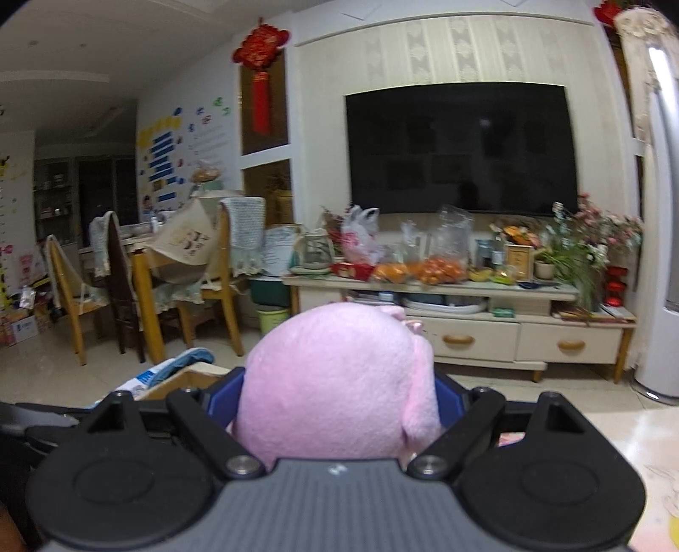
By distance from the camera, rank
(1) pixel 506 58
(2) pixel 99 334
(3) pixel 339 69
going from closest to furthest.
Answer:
(1) pixel 506 58 < (3) pixel 339 69 < (2) pixel 99 334

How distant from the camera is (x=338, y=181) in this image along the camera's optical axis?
1559mm

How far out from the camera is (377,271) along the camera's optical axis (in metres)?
1.313

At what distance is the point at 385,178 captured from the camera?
4.671ft

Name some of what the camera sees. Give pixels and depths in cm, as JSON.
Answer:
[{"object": "round pink plush toy", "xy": [335, 373], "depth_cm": 9.9}, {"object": "cluttered TV cabinet", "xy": [466, 334], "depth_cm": 121.3}]

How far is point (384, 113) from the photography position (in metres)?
1.340

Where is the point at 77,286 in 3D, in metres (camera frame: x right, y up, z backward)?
(-1.563, 0.066, -1.403)

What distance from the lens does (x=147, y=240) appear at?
1320mm

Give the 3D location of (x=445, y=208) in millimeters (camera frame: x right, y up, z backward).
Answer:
(449, 379, -1257)

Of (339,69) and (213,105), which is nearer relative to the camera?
(339,69)

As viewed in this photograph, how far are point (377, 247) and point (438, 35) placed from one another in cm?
119.8

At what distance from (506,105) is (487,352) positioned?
1116mm

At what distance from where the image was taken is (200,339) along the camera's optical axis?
5.898ft

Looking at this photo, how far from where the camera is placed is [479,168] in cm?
124.1

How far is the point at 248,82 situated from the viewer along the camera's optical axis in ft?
5.299

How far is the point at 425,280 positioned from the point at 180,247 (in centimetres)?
112.5

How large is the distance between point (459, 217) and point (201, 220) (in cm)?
115.8

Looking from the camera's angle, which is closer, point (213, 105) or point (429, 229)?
point (429, 229)
